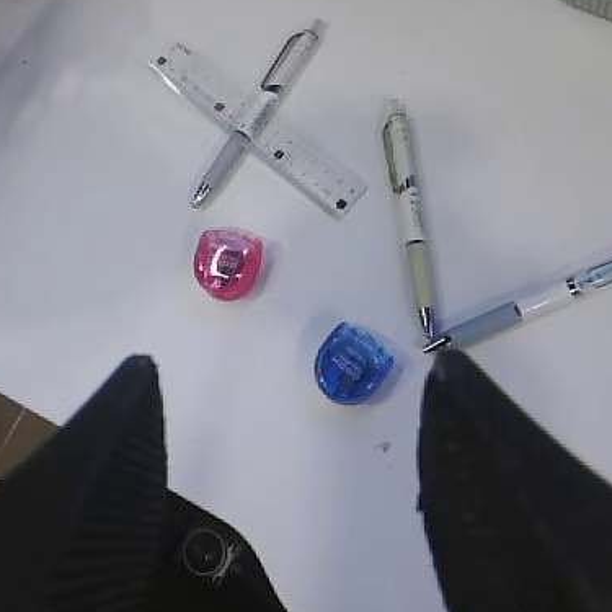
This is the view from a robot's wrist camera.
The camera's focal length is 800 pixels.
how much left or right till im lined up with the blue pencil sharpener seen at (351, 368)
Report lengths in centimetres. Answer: 3.8 cm right.
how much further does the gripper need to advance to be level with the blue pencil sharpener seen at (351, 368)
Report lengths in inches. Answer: 10.0 in.
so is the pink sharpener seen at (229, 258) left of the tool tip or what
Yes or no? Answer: Yes.
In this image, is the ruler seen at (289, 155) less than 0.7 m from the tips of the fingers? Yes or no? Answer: Yes.
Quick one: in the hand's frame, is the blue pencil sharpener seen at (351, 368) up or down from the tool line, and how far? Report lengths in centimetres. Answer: 18.3 cm down.
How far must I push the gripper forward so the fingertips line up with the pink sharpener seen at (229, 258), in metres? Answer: 0.310 m.
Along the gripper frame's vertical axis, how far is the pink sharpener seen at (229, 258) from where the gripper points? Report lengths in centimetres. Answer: 14.5 cm down.
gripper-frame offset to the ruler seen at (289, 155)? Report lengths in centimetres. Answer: 0.8 cm right, 10.3 cm down, 36.6 cm forward.
